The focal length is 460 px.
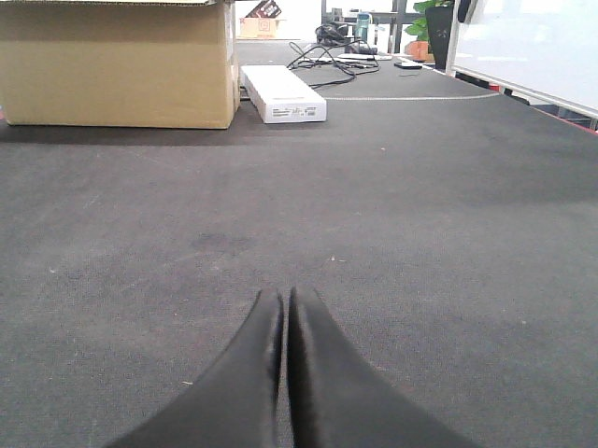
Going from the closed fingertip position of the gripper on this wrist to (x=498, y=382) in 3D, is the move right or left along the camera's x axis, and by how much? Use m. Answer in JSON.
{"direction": "right", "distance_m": 0.149}

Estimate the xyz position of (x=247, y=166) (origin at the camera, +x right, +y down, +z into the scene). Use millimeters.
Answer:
(-70, -61, 760)

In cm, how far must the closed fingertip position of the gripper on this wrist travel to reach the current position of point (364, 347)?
26.6

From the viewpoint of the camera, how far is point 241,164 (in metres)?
0.77

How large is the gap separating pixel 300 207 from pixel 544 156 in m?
0.49

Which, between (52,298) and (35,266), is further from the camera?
(35,266)

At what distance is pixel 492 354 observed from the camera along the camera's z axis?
0.36 metres

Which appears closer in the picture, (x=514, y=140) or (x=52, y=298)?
(x=52, y=298)

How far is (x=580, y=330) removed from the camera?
1.266 feet

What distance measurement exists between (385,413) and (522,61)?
1449 millimetres

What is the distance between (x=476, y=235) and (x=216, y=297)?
1.027 feet

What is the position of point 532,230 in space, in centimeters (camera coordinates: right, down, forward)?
(28.9, 3.2, 55.7)

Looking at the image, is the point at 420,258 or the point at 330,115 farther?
the point at 330,115

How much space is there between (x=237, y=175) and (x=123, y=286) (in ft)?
1.04

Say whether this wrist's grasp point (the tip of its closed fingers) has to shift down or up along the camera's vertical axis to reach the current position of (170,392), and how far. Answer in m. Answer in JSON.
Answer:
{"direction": "down", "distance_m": 0.101}

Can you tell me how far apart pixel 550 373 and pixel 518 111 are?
958 millimetres

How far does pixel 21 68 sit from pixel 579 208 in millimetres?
980

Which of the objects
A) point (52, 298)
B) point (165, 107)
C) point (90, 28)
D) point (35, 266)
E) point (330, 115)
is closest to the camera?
point (52, 298)

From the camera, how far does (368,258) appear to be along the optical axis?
0.49 meters

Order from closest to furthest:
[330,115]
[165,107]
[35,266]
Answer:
[35,266], [165,107], [330,115]

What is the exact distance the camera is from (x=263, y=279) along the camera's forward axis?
452 mm

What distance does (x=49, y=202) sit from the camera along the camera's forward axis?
2.033 feet

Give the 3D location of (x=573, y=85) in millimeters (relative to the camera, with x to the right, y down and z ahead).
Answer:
(663, -277, 1092)

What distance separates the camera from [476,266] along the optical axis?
0.48 m

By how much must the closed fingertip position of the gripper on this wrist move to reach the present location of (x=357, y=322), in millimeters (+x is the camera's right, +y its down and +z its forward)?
(57, 71, 272)

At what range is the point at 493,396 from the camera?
12.67 inches

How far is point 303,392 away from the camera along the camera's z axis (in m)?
0.09
